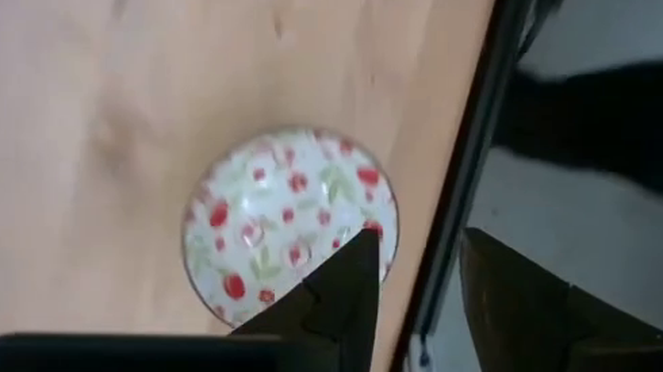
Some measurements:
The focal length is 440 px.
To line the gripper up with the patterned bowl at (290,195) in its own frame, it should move 0.058 m left and 0.053 m down.
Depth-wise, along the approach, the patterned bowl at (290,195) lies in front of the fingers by 0.158 m.
